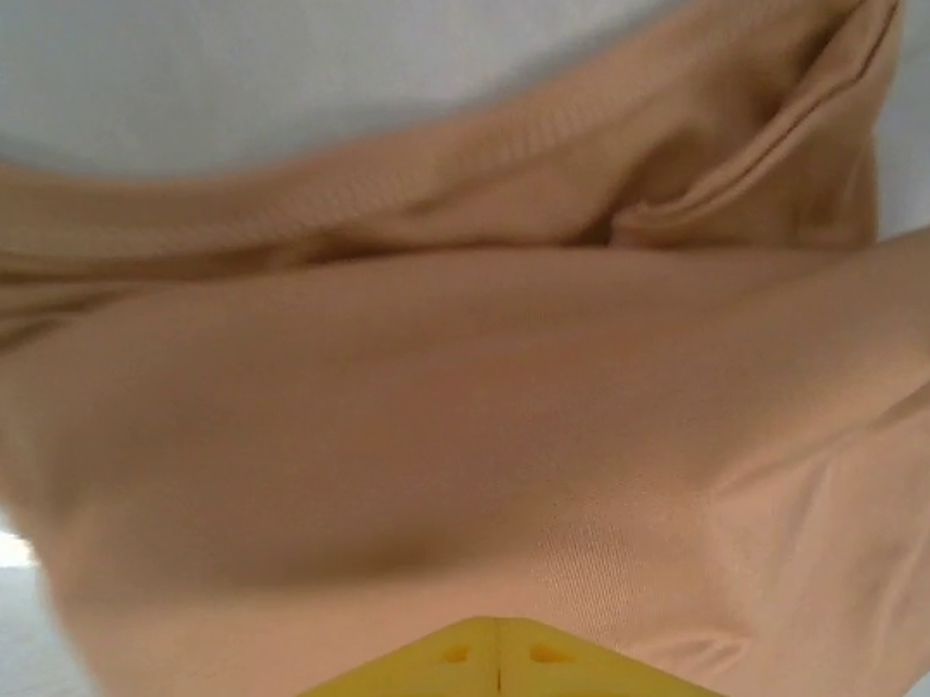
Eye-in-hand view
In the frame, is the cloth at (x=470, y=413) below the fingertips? No.
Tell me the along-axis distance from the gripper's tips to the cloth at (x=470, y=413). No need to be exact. 2 in.
